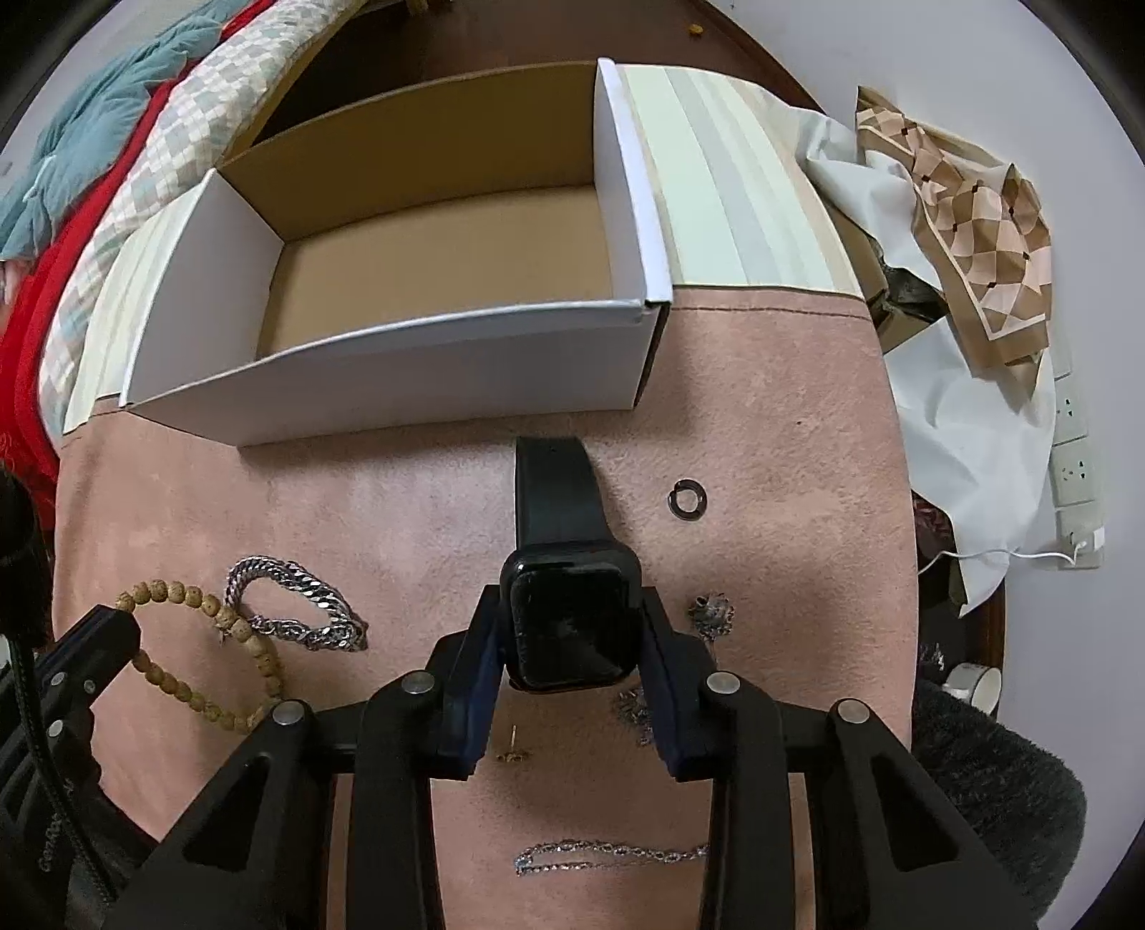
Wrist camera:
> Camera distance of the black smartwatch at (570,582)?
9.9 cm
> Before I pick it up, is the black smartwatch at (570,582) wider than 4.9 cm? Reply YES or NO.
NO
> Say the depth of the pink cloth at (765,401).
15.2 cm
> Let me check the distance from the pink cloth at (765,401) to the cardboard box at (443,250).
14.8 cm
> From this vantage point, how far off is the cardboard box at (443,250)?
16.8 cm
